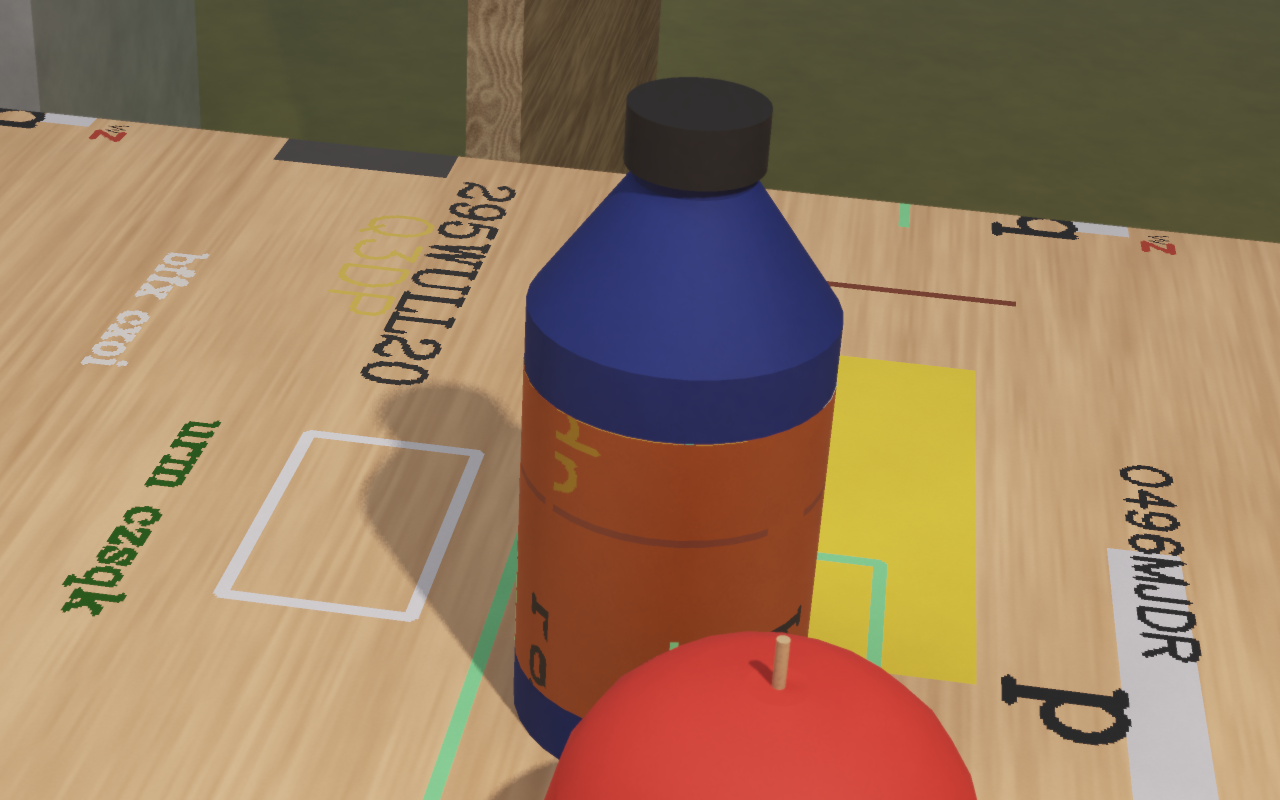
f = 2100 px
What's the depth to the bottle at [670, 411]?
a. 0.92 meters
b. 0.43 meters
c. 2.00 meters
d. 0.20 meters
b
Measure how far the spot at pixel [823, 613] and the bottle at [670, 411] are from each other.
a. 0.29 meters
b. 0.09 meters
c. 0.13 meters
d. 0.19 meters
c
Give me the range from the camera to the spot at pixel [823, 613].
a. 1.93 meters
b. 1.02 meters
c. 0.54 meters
c
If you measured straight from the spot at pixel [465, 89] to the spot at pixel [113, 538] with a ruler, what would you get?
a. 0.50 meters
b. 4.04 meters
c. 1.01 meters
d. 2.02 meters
d
